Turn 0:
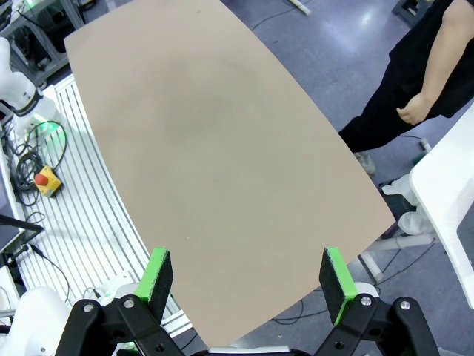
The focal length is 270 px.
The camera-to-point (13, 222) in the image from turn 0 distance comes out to 55.1 centimetres.
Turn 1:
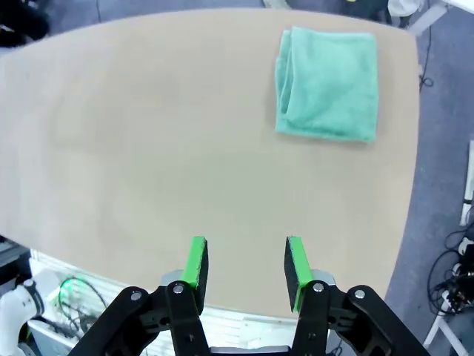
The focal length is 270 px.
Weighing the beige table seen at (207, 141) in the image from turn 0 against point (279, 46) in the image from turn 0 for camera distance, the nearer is the beige table seen at (207, 141) in the image from turn 0.
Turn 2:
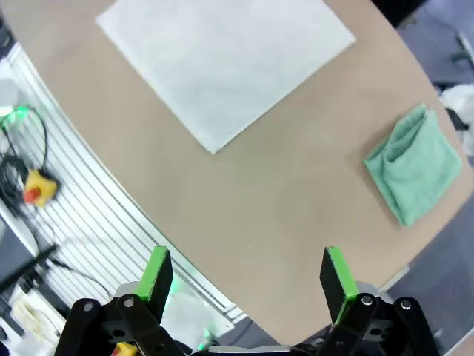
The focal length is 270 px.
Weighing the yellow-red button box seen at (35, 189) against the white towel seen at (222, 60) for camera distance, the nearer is the white towel.
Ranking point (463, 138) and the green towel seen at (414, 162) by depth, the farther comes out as point (463, 138).
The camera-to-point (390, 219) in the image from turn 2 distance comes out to 47.6 centimetres.
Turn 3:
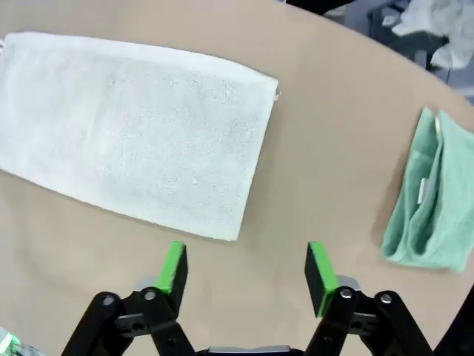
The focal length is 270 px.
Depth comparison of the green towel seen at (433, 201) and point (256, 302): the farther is point (256, 302).
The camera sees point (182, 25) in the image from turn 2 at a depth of 40.9 centimetres.
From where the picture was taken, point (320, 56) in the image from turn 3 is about 25.1 centimetres away.
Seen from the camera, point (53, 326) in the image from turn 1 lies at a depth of 79.4 centimetres.
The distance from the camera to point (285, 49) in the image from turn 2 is 41.6 centimetres.
